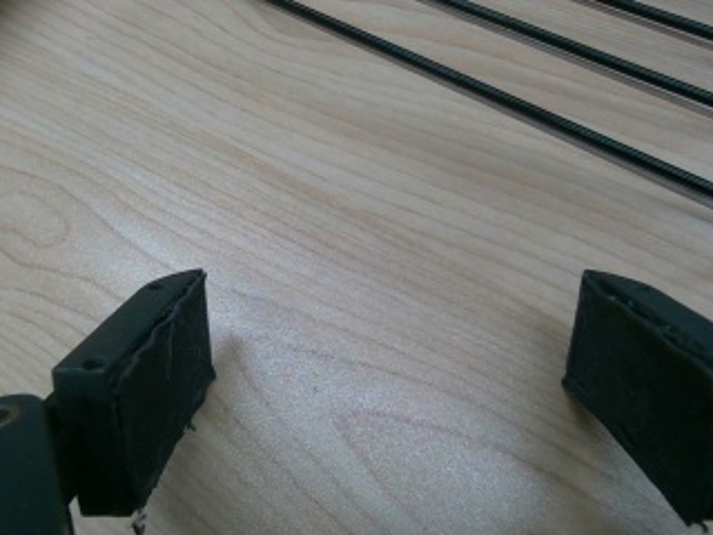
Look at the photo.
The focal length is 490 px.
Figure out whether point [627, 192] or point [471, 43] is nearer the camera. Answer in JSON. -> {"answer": "point [627, 192]"}
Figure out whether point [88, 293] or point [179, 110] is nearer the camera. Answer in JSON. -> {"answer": "point [88, 293]"}
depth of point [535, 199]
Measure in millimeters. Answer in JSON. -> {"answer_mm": 126}
